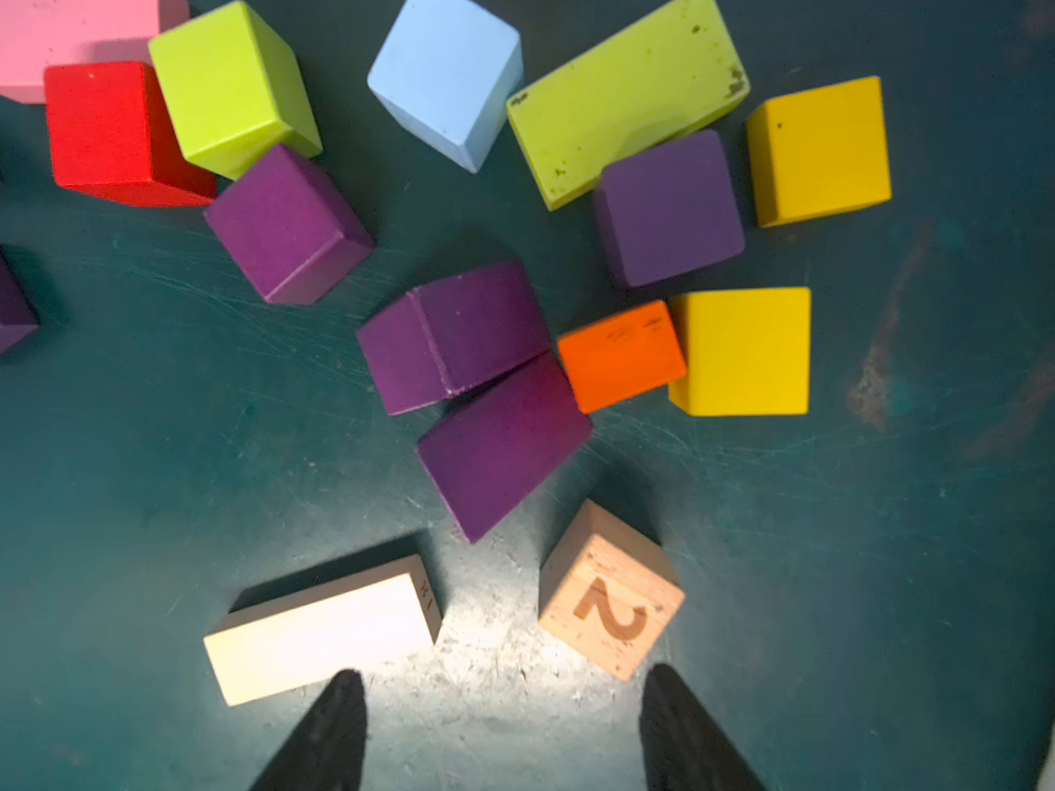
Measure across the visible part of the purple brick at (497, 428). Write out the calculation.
True span ≈ 3.0 cm
Edges: (474, 397), (539, 485)
Span in pixels = √((539 − 474)² + (485 − 397)²) = 109 px
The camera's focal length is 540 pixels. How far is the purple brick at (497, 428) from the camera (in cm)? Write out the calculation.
Distance from the camera = focal length × true span ÷ span in pixels = 540 × 3.0 ÷ 109 = 14.9 cm
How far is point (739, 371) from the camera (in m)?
0.139
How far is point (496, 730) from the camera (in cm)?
18.7
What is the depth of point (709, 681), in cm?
17.8
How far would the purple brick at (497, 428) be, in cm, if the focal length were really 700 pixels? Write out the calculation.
Distance from the camera = focal length × true span ÷ span in pixels = 700 × 3.0 ÷ 109 = 19.3 cm
